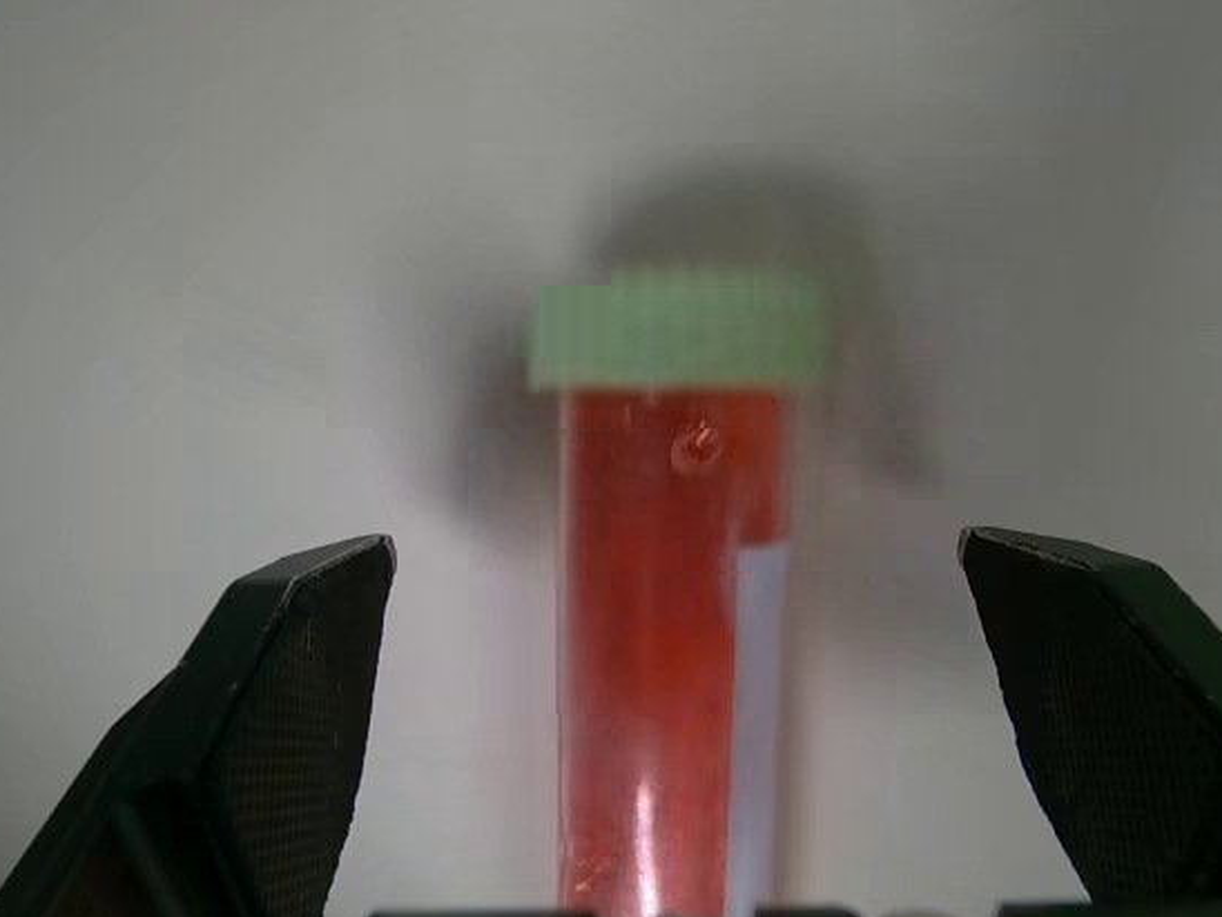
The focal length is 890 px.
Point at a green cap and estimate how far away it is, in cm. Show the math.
Position in the image: (658, 324)
Edge pixels: (534, 327), (830, 327)
Size in pixels = 830 - 534 = 296 px
Physical size ≈ 3.4 cm
Distance = focal length × physical size / size in pixels = 890 × 3.4 / 296 = 10.2 cm
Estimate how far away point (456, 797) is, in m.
0.127
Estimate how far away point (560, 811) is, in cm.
11.4
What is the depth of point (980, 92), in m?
0.110
